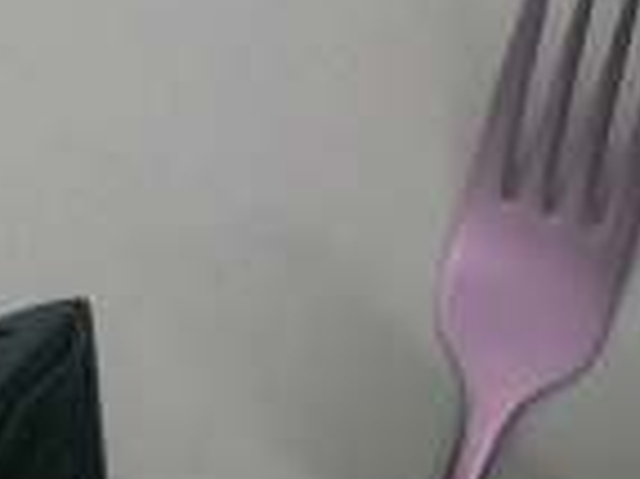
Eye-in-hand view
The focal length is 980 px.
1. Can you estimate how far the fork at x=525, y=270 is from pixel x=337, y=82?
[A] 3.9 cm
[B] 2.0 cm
A
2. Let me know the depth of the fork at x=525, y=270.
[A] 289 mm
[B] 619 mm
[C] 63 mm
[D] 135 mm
D
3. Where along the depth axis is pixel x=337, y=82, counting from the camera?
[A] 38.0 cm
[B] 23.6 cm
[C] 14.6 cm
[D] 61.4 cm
C
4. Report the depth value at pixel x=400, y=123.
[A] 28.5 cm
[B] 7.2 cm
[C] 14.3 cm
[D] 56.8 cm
C
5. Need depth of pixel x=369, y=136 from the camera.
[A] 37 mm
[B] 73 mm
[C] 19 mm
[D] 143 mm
D
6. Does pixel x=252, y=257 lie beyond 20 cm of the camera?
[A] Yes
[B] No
B
